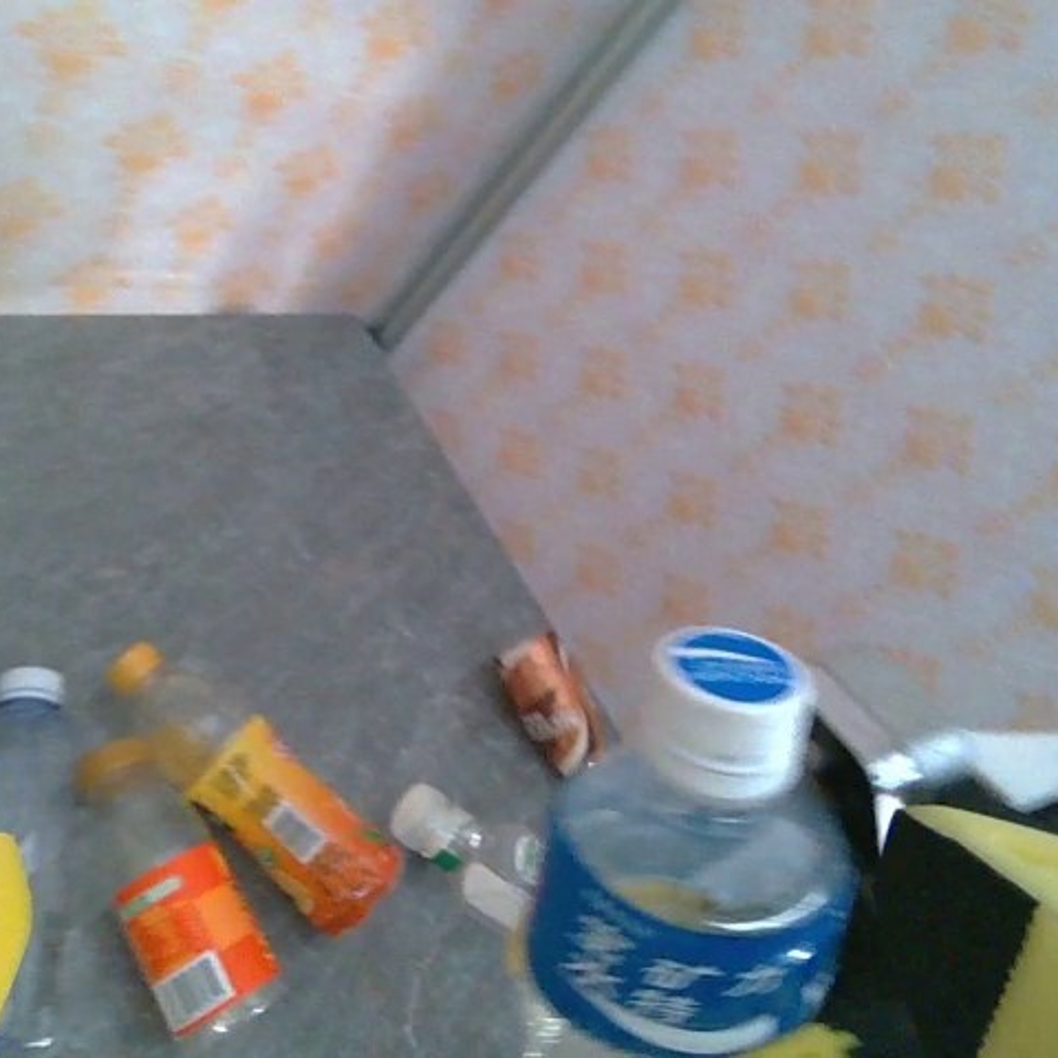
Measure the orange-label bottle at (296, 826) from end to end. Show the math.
Real size ~ 12.1 cm
Edge pixels: (221, 751), (373, 903)
Apparent size = sqrt((373 - 221)**2 + (903 - 751)**2) = 215 px
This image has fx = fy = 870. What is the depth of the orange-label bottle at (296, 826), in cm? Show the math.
Depth = focal length * real size / apparent size = 870 * 12.1 / 215 = 49.0 cm
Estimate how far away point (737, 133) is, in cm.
67.7
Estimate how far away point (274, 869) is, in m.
0.49
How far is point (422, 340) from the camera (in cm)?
92.3
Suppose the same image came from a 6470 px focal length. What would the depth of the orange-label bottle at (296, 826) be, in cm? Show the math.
Depth = focal length * real size / apparent size = 6470 * 12.1 / 215 = 364.1 cm
